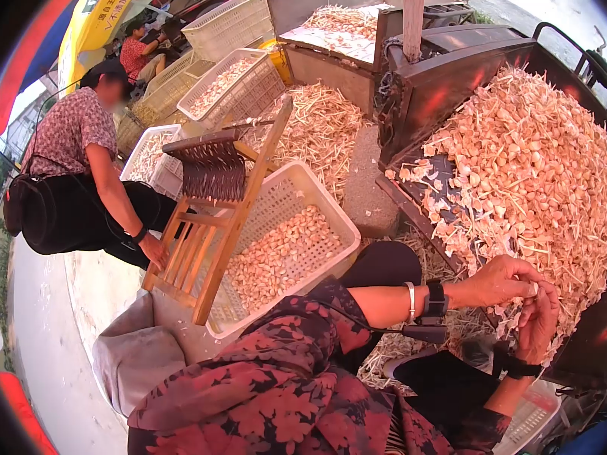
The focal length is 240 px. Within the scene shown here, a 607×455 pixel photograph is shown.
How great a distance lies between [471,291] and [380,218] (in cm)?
42.5

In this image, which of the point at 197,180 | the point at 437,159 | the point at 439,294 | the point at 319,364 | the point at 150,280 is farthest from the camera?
the point at 197,180

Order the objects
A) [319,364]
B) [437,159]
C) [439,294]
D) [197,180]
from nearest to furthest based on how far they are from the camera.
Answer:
[319,364], [439,294], [437,159], [197,180]

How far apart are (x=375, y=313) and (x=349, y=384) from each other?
0.333ft

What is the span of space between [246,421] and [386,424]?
0.561 feet

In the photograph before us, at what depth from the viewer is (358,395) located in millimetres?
210

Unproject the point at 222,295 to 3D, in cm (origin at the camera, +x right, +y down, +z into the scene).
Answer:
(-27.7, 22.4, 73.3)

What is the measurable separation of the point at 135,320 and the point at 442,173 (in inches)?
43.76

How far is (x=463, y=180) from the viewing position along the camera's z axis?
0.41 m

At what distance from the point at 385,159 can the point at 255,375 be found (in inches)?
16.72

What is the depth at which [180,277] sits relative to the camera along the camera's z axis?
592mm

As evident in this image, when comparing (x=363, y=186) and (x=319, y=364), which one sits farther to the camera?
(x=363, y=186)

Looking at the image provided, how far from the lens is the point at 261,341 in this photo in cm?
20.4

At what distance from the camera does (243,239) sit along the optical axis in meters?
0.84

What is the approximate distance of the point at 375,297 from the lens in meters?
0.29

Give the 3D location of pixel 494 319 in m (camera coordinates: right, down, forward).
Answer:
(0.365, 0.177, 0.313)

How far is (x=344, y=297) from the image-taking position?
302mm

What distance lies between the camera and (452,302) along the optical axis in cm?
25.2

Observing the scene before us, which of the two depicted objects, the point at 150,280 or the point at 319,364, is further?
the point at 150,280

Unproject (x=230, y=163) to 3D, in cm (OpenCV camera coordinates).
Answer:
(-20.6, -17.9, 61.8)

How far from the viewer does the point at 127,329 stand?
658mm

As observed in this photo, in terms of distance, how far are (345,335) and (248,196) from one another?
46.9 centimetres
